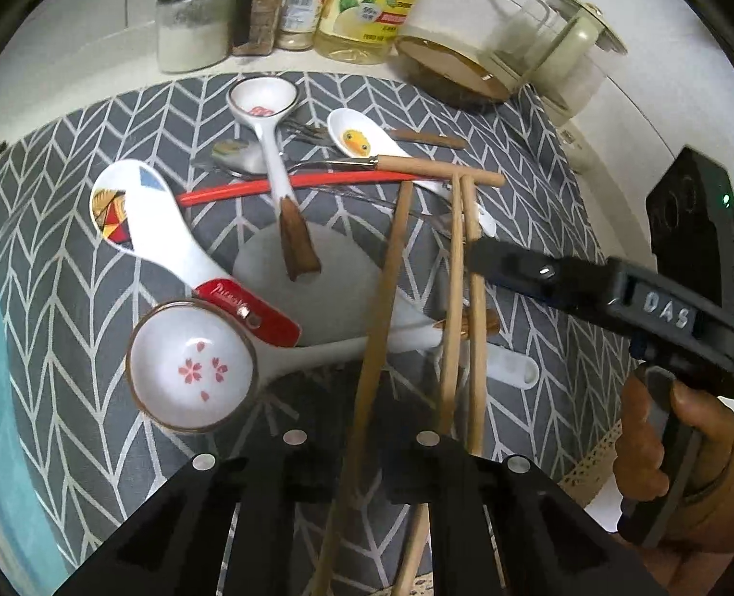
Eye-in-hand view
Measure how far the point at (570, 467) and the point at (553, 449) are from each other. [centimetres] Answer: 3.1
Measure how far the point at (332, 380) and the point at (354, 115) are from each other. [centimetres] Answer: 16.2
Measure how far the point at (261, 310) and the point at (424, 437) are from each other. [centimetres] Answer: 7.9
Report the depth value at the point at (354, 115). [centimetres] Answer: 16.8
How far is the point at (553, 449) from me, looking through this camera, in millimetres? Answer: 149
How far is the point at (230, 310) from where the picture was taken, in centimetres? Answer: 11.0
